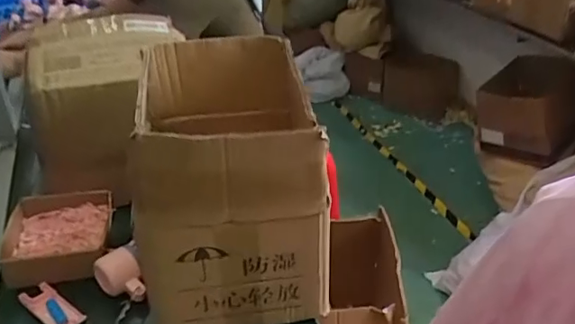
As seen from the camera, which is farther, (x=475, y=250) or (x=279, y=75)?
(x=475, y=250)

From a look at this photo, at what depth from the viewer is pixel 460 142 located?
2.77 metres

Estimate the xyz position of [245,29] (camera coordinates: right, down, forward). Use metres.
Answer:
(-0.120, -0.384, 1.597)

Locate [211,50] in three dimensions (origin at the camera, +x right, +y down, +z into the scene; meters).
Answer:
(-0.110, -0.162, 0.807)

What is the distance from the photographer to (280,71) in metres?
0.82

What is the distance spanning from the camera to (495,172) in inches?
81.52

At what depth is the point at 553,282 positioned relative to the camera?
21.2 cm

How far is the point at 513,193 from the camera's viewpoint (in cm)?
199.6

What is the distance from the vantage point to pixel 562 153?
184.3 centimetres

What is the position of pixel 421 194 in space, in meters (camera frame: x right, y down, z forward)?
(0.596, 0.145, 2.366)

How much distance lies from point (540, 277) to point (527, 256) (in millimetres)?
11

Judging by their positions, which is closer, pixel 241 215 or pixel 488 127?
pixel 241 215

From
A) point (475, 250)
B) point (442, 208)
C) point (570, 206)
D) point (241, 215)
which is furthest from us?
point (442, 208)

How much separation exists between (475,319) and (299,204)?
374 millimetres

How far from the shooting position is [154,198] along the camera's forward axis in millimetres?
590

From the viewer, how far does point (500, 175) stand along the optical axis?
204.0cm

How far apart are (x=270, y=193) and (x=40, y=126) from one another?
46.7 centimetres

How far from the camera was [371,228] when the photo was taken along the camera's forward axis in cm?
131.2

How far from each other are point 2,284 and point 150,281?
0.25 meters

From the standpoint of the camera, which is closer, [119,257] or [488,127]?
[119,257]

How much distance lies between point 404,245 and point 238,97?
1.19 metres

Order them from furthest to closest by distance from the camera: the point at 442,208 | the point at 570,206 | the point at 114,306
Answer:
1. the point at 442,208
2. the point at 114,306
3. the point at 570,206

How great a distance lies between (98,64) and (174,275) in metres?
0.41
